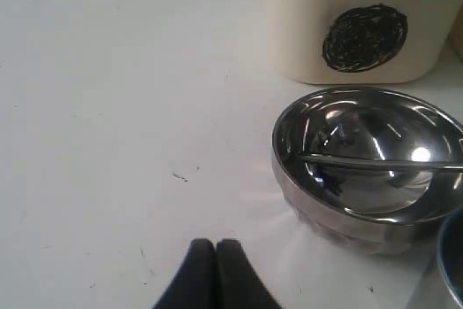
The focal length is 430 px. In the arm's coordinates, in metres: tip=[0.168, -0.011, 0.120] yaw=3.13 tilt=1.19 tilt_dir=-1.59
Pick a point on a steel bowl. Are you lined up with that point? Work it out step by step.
Steel bowl: at (378, 175)
Going straight down, the gripper lands: below the image
Gap right in the image ≈ 0.104 m
Gap up in the image ≈ 0.122 m
Image right, in the arm's axes = (cos(yaw), sin(yaw)) = (cos(3.13), sin(3.13)) = (-1.000, 0.012)
Image up, in the arm's axes = (-sin(yaw), cos(yaw)) = (-0.012, -1.000)
Move = gap right × image right + gap up × image up = 0.104 × (-1.000, 0.012) + 0.122 × (-0.012, -1.000) = (-0.105, -0.121) m
Goal = tip + move = (0.168, -0.011) + (-0.105, -0.121) = (0.063, -0.132) m
Distance to move = √((-0.105)² + (-0.121)²) = 0.160 m
Lined up (within 0.02 m)? 0.160 ≥ 0.02, so no
